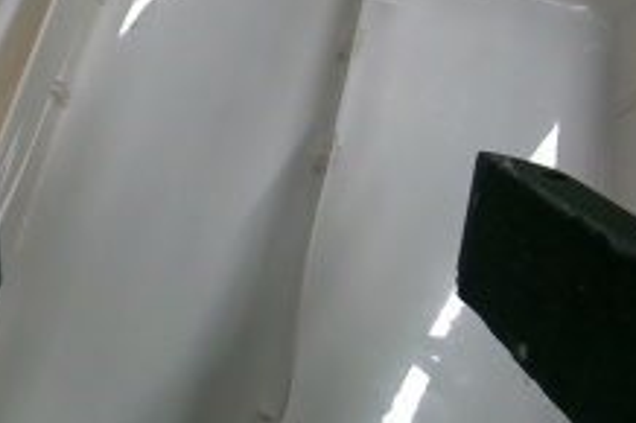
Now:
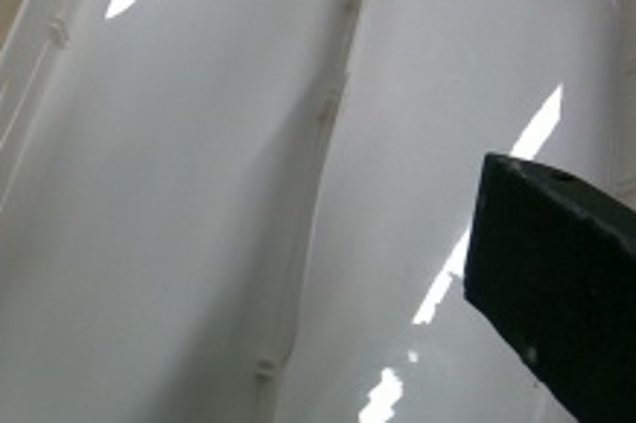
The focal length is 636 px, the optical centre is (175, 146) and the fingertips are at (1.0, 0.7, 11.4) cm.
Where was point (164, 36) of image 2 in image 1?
[163, 89]
